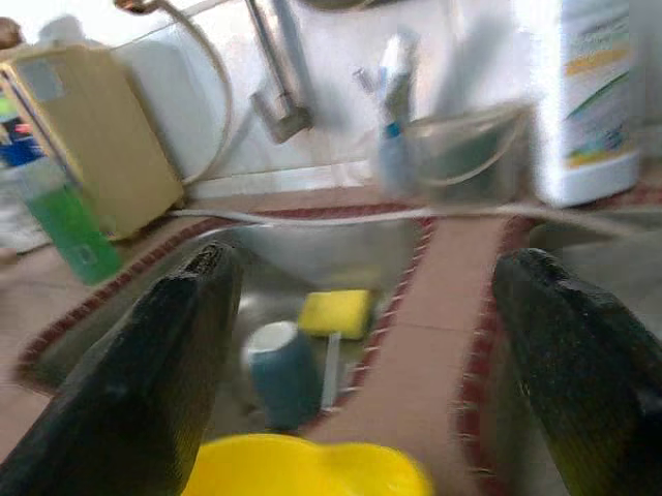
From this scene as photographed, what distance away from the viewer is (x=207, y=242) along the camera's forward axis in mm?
660

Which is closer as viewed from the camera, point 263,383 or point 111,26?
point 263,383

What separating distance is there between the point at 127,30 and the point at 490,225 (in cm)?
60.8

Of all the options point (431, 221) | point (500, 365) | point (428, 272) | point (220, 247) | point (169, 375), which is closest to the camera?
point (169, 375)

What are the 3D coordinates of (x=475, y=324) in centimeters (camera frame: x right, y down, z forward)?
(10.4, 5.9, 29.6)

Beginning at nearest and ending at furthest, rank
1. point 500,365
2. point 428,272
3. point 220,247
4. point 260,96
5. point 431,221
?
1. point 220,247
2. point 500,365
3. point 428,272
4. point 431,221
5. point 260,96

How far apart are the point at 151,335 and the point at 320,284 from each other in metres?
0.543

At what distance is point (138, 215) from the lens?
65.7cm

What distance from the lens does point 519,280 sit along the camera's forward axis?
8.9cm

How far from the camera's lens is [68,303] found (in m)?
0.548

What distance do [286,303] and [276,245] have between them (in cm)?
9.6

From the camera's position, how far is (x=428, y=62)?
1.541 feet

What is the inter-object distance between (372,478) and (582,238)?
0.315 metres

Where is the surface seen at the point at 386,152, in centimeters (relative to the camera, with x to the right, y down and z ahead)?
(6.6, -10.2, 47.8)

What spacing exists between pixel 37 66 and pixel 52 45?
0.120 ft

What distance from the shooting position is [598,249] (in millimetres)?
373

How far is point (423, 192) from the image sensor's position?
1.432 ft

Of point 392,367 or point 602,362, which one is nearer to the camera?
point 602,362

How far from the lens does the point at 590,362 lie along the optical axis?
2.61 inches

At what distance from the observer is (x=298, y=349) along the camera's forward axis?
453 mm

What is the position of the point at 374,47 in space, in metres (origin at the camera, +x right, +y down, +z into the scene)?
(0.054, -0.228, 0.487)

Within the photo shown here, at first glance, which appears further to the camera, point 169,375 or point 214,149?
point 214,149
